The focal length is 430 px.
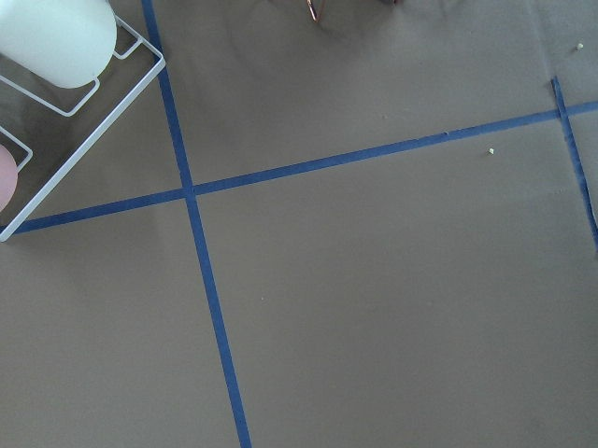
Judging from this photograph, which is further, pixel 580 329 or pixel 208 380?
pixel 580 329

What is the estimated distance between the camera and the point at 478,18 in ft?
1.517

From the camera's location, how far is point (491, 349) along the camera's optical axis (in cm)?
43.7

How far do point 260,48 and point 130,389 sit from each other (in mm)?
348

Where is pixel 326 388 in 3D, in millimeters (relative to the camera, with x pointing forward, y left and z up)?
(416, -26, -155)

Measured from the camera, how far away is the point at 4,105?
1.309 ft

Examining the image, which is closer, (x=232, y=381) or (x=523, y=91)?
(x=232, y=381)

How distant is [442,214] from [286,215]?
159 millimetres

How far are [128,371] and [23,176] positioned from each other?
20.2cm

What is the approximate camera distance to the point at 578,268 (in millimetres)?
454

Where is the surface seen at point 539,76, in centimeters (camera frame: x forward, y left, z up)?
(46.5, -25.8, 16.2)

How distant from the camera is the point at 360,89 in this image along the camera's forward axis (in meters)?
0.441

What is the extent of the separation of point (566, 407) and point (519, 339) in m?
0.086

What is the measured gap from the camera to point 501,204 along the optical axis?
1.475ft

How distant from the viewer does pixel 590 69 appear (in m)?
0.473

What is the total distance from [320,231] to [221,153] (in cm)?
12.1

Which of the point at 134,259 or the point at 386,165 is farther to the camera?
the point at 386,165

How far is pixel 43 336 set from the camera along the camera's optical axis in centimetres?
38.9

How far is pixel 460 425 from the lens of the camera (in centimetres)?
42.8

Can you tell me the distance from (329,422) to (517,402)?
192 millimetres

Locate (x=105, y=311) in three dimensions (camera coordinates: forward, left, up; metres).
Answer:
(0.397, 0.178, -0.078)
